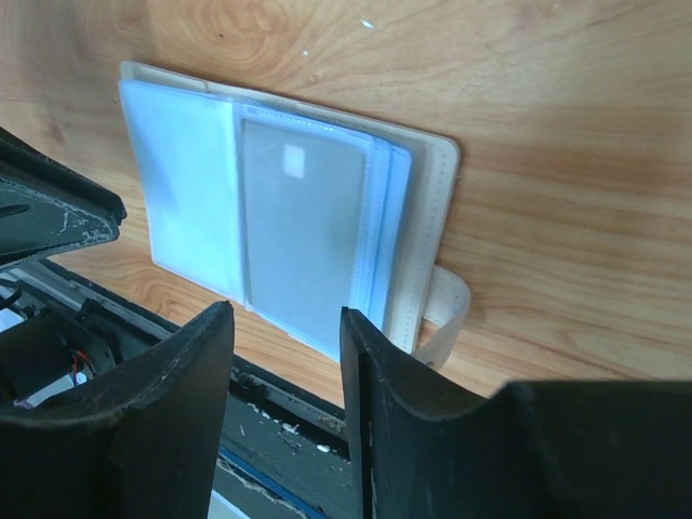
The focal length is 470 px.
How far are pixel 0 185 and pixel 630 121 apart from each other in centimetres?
21.0

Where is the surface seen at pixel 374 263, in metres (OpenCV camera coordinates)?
(0.009, 0.001, 0.157)

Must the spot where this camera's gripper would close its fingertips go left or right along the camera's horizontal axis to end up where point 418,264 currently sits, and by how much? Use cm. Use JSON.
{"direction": "right", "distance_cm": 4.3}

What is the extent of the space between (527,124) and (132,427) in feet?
0.370

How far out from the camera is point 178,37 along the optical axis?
180 mm

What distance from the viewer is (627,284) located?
0.125 meters

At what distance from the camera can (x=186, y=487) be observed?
8.9cm

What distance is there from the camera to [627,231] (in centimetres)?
12.0

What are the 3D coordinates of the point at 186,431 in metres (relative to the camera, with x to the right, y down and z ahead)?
(-0.031, 0.034, 0.088)

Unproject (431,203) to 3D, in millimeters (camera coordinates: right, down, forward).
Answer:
(26, -17, 143)

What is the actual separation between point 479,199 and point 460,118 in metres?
0.024

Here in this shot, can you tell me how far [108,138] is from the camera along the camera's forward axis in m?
0.242

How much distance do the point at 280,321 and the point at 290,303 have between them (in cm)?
1.5

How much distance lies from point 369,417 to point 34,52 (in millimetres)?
293

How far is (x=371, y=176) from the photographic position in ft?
0.473

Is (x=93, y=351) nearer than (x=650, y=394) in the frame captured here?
No

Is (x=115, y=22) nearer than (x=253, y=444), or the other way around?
(x=115, y=22)

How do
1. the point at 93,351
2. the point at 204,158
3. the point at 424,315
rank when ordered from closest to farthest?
the point at 424,315, the point at 204,158, the point at 93,351

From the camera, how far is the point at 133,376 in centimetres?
8.3

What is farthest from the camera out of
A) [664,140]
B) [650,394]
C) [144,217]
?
[144,217]

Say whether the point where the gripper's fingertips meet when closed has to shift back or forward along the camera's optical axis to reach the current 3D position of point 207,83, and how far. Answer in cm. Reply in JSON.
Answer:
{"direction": "forward", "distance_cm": 2.8}

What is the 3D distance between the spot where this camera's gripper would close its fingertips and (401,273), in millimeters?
41

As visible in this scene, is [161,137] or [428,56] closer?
[428,56]

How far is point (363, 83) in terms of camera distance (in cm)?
14.3

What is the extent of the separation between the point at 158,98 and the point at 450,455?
0.189 metres

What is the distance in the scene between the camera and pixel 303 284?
0.602 ft

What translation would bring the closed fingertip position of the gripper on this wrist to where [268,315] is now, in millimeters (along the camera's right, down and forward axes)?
(-15, 8, 58)
